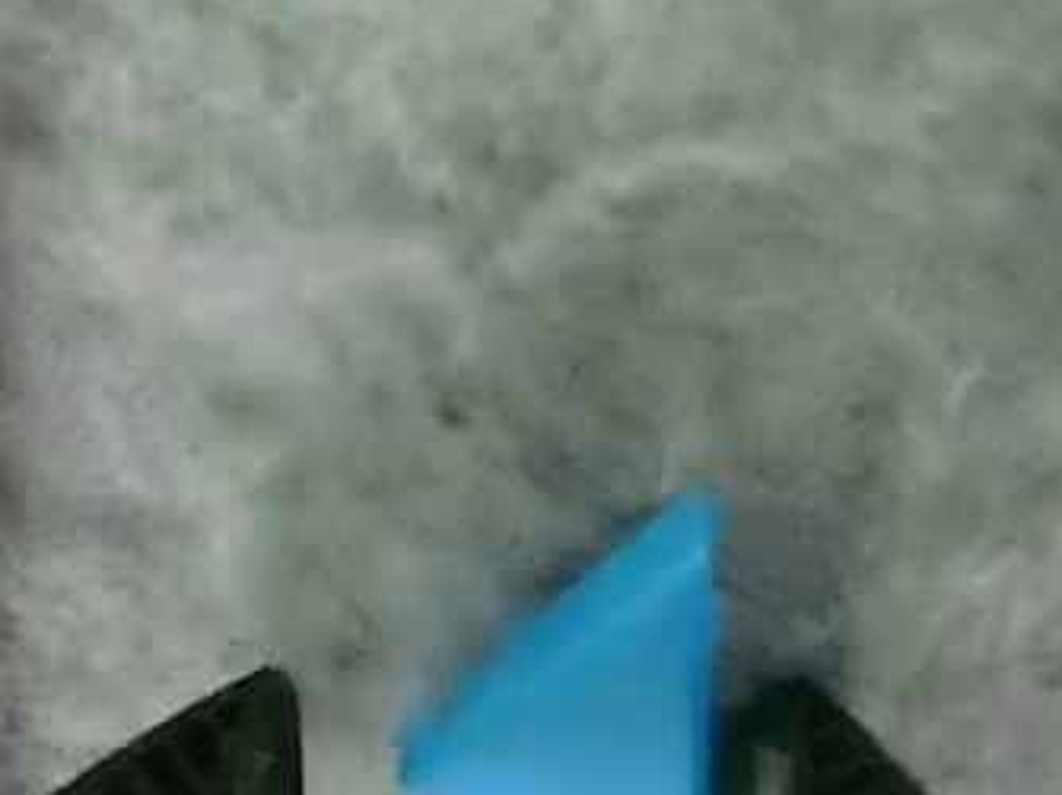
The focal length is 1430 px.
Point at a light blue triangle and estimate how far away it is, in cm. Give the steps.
Position in the image: (589, 742)
Edge pixels: (412, 722), (714, 728)
Apparent size = sqrt((714 - 412)**2 + (728 - 722)**2) = 302 px
True size ~ 2.5 cm
Distance from the camera = focal length * true size / apparent size = 1430 * 2.5 / 302 = 11.8 cm
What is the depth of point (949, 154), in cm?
9.1
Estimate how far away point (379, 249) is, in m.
0.10
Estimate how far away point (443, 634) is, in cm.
11.7
